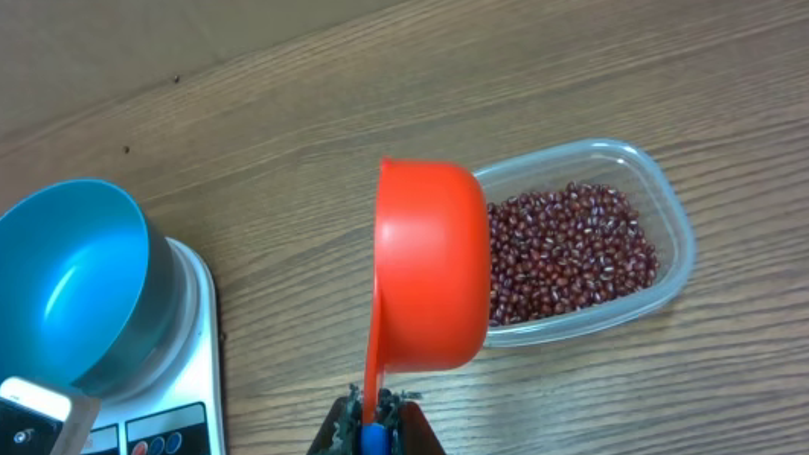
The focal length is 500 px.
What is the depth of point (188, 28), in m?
0.510
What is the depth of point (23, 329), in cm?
38.9
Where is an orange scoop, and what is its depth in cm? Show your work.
Pixel: (430, 306)
Endpoints: (373, 291), (487, 299)
Size in pixels = sqrt((487 - 373)^2 + (299 - 291)^2) = 114 px
Physical size ≈ 2.2 cm
Distance = focal length * physical size / size in pixels = 500 * 2.2 / 114 = 9.6 cm
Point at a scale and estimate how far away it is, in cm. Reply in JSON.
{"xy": [156, 435], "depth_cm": 36.6}
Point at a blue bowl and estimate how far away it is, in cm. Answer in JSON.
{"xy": [61, 305], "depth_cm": 40.8}
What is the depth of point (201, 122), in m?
0.519
